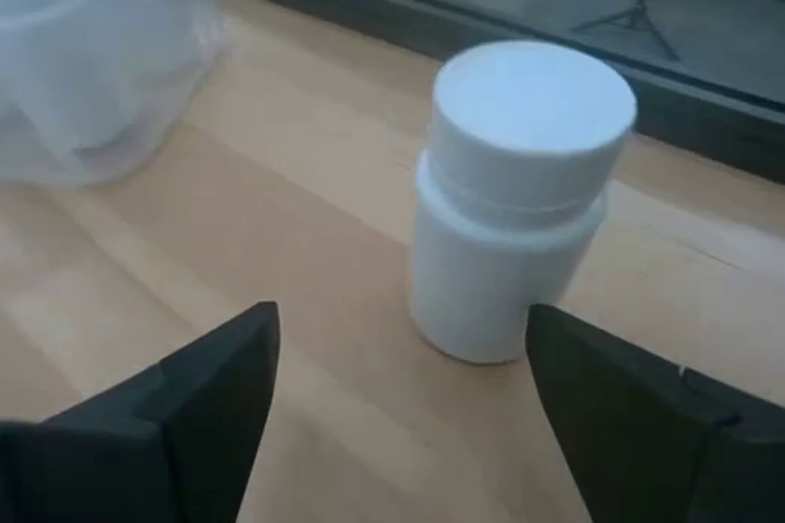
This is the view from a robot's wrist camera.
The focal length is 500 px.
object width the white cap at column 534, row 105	3.1 cm
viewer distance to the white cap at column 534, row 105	8.6 cm
